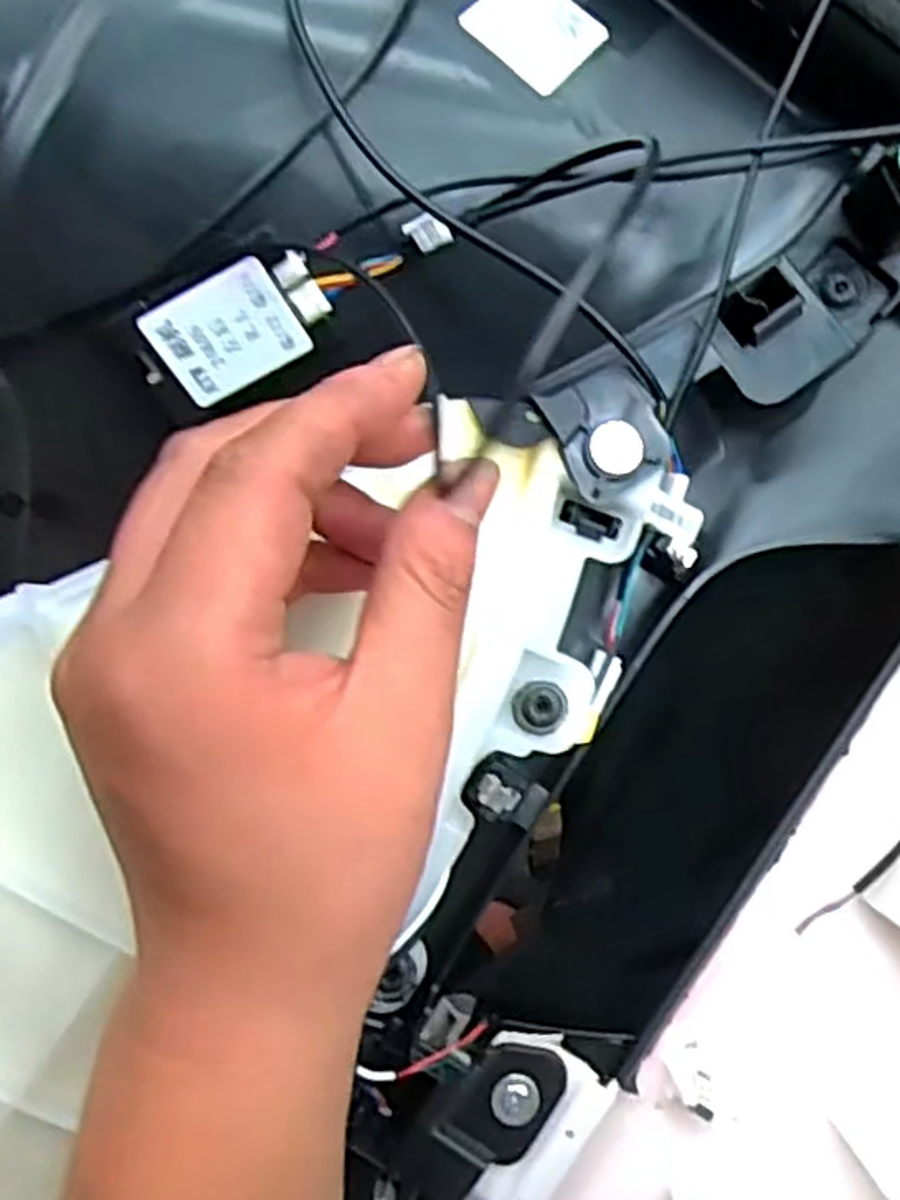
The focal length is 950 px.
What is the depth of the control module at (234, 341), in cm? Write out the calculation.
Opposite edges: (162, 369), (316, 285)
Real size ≈ 5.2 cm
Size in pixels = √((316 - 162)² + (369 - 285)²) = 175 px
Distance = focal length × real size / size in pixels = 950 × 5.2 / 175 = 28.2 cm
